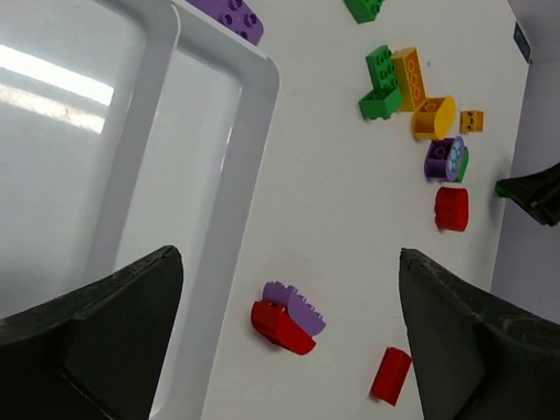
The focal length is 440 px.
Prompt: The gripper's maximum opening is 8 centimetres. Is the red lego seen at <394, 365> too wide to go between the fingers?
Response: No

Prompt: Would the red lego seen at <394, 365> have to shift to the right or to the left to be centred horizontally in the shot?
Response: Left

